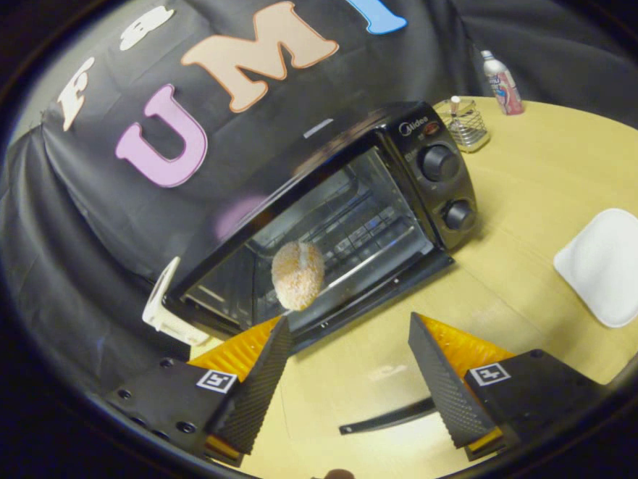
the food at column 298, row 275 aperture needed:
52 mm
